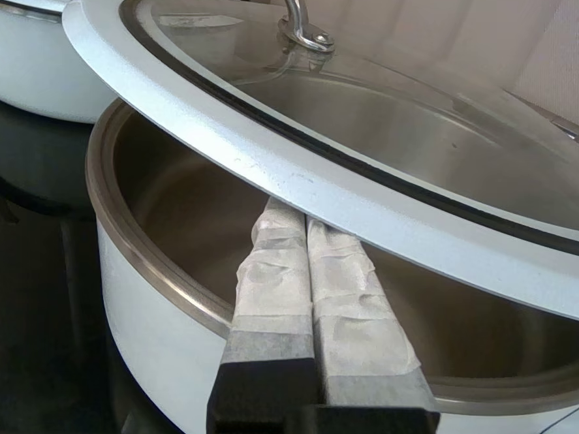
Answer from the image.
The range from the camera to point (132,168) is 23.9 cm.
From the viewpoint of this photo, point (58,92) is 40.0 cm away.
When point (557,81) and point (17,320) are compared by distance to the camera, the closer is point (17,320).
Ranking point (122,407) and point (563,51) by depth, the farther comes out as point (563,51).
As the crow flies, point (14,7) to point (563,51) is 46.6 cm.
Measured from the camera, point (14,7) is 34.4 cm away.
